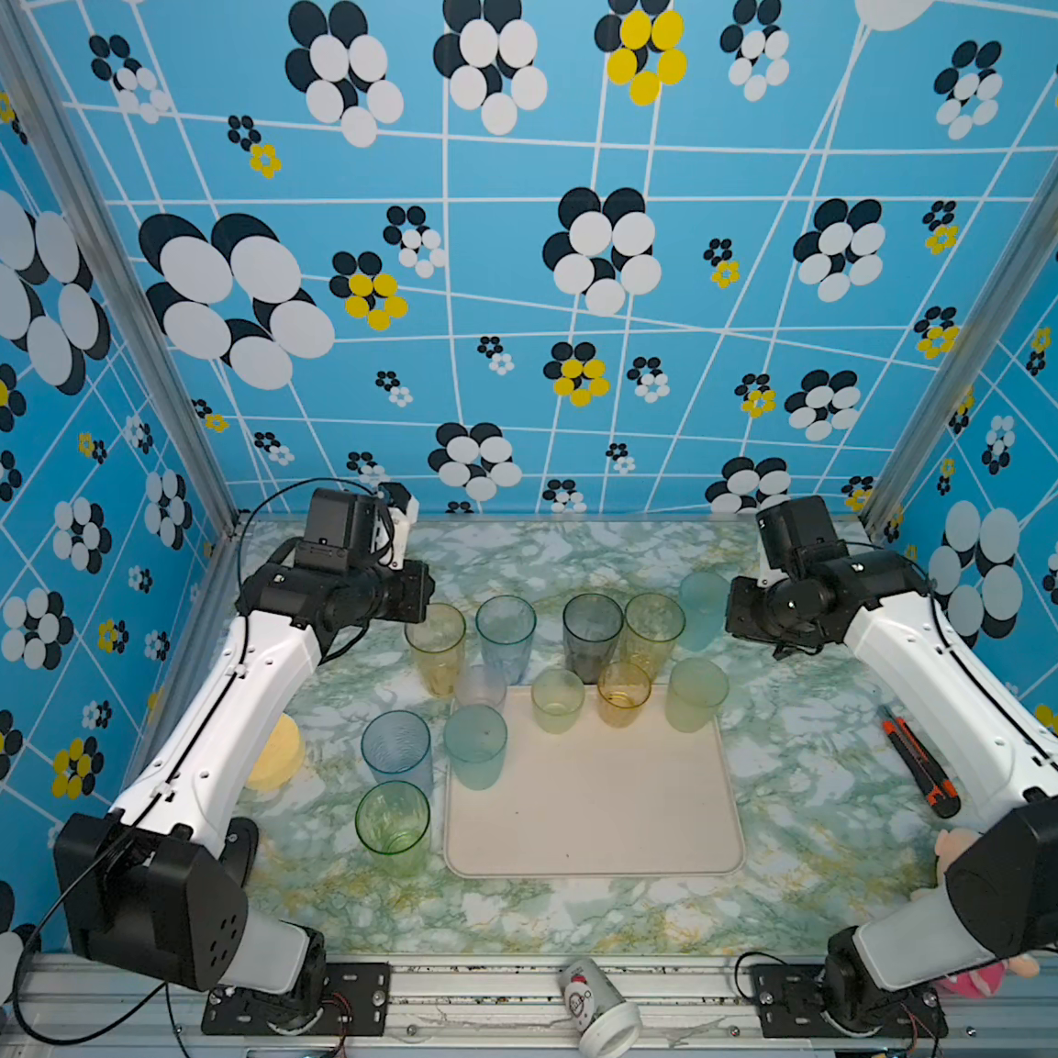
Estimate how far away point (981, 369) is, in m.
0.98
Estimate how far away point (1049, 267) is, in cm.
86.2
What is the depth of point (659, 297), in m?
0.95
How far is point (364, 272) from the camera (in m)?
0.93
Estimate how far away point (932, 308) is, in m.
0.96
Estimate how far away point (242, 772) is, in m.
0.48
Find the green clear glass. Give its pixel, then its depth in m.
(399, 851), 0.725 m
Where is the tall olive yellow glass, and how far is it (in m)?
(651, 640), 0.902 m
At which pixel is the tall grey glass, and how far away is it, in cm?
(593, 620), 98.3 cm
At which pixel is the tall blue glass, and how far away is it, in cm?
(502, 619), 97.2 cm
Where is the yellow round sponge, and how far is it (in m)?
(277, 758), 0.914 m
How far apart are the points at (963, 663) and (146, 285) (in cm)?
105.8
